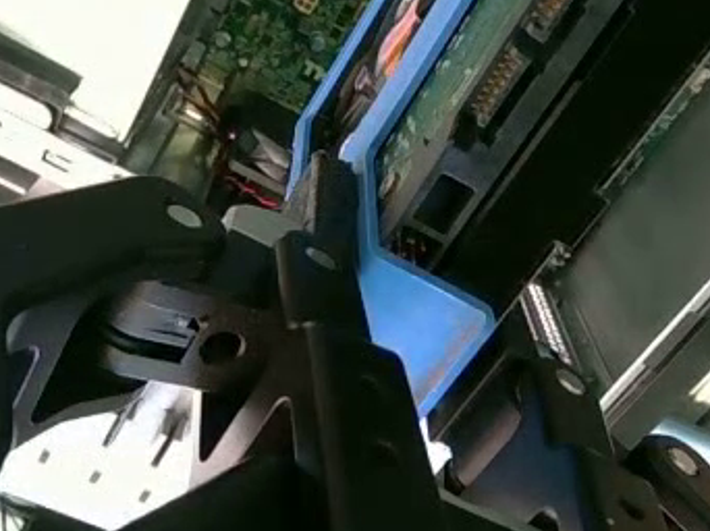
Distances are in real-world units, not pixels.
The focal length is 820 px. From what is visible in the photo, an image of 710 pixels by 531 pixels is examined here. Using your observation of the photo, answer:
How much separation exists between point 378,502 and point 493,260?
71mm

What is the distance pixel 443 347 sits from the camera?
130 millimetres

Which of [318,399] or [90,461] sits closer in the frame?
[318,399]

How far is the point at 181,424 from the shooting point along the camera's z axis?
0.562 meters

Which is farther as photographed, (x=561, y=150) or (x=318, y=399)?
(x=561, y=150)

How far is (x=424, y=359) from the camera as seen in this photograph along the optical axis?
5.14 inches

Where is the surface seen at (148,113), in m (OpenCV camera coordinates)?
(-0.085, -0.062, 0.339)

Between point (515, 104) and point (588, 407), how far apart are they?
0.156 ft

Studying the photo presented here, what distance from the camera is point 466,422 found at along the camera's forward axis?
0.427 ft

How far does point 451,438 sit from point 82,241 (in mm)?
66

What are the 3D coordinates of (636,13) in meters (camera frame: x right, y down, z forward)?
(0.041, -0.036, 0.121)

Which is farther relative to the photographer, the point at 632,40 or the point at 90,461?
the point at 90,461

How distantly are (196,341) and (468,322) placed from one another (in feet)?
0.152

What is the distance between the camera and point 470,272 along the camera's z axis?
0.139m

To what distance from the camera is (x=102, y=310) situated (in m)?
0.100

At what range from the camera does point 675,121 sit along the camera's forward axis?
0.470 m

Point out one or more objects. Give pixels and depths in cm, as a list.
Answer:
- disk (524,30): 12.4 cm

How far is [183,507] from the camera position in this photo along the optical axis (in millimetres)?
73
